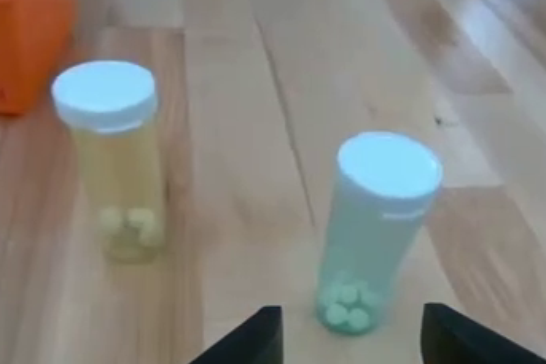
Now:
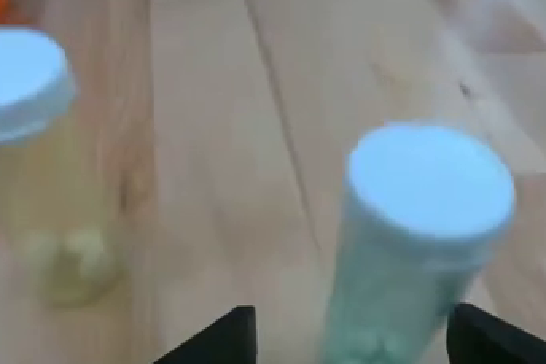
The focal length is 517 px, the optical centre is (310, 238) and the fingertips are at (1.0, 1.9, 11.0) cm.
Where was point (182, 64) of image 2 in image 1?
[211, 91]
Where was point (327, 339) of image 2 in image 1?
[319, 290]
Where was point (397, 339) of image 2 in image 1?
[370, 290]
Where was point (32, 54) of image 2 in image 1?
[133, 80]
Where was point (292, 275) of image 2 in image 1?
[295, 250]
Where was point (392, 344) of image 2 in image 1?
[367, 294]
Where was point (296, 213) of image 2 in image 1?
[302, 208]
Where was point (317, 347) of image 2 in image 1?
[312, 296]
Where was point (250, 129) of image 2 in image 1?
[265, 144]
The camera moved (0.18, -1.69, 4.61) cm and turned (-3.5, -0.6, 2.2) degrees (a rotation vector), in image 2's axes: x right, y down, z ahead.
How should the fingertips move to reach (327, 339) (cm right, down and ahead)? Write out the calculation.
Match in image 1: (319, 290)
Lens distortion: small
Corrected for the turn = (319, 290) rotated by (3.5, 0.6, -2.2) degrees = (326, 258)
Disparity in y = 258 − 339 = -81 px
Pixels from centre = 258 − 238 = 20 px
Depth = (focal length × move down − pixels from centre × move ahead) / disparity = (517 × (-1.69) − 20 × 4.61) / (-81) = (-873.73 − 92.2) / (-81) = -965.93 / (-81) = 11.9 cm
Right of the camera = (x − centre x) × depth / focal length = (327 − 310) × 11.9 / 517 = 0.4 cm
Down from the camera = (y − centre y) × depth / focal length = (339 − 238) × 11.9 / 517 = 2.3 cm
From the fingertips = (right, down, depth) − fingertips = (0.4, 2.3, 11.9) − (1.0, 1.9, 11.0) = (-0.6, 0.4, 0.9) cm
Between the fingers? maybe
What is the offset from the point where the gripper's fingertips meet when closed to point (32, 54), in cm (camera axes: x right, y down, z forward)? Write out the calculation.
Match in image 1: (133, 80)
Lens distortion: small
Corrected for the turn = (133, 80) rotated by (3.5, 0.6, -2.2) degrees = (129, 52)
Disparity in x = 129 − 32 = 97 px
Pixels from centre = 129 − 310 = -181 px
Depth = (focal length × move right − pixels from centre × move ahead) / disparity = (517 × 0.18 − (-181) × 4.61) / 97 = (93.06 − (-834.41)) / 97 = 927.47 / 97 = 9.6 cm
Right of the camera = (x − centre x) × depth / focal length = (32 − 310) × 9.6 / 517 = -5.2 cm
Down from the camera = (y − centre y) × depth / focal length = (54 − 238) × 9.6 / 517 = -3.4 cm
From the fingertips = (right, down, depth) − fingertips = (-5.2, -3.4, 9.6) − (1.0, 1.9, 11.0) = (-6.2, -5.3, -1.4) cm
Between the fingers? no
